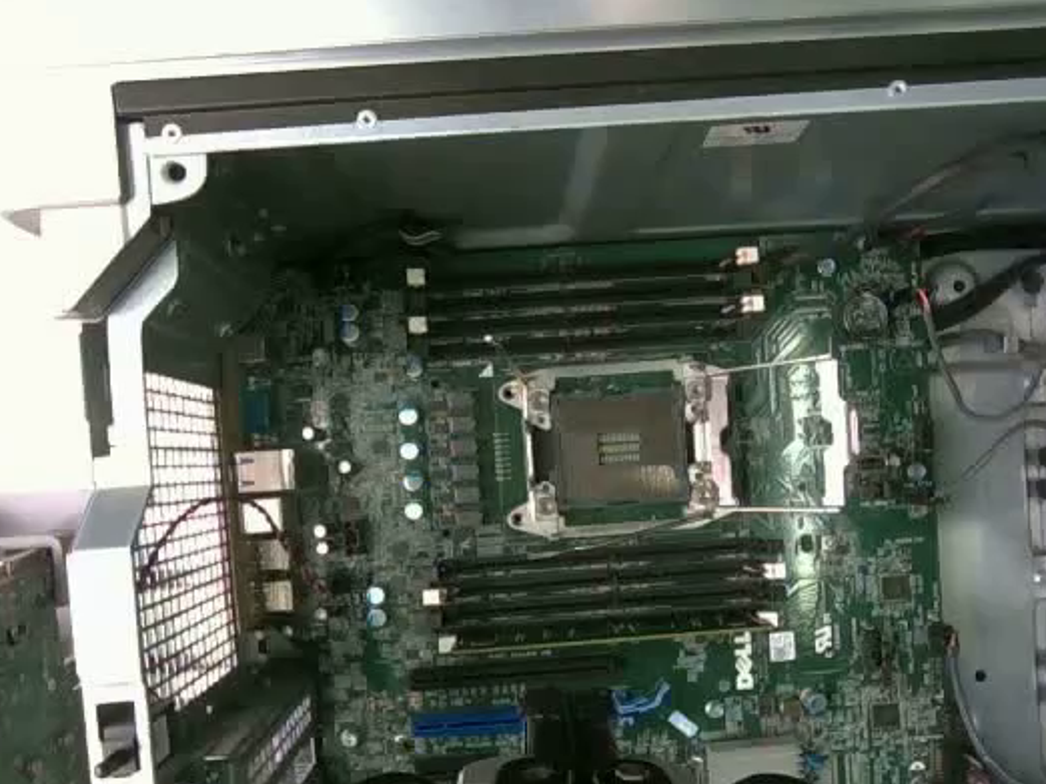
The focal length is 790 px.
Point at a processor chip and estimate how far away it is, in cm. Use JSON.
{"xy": [618, 444], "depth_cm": 35.1}
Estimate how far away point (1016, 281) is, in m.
0.37
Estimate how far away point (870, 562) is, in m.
0.36
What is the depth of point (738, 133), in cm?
24.1
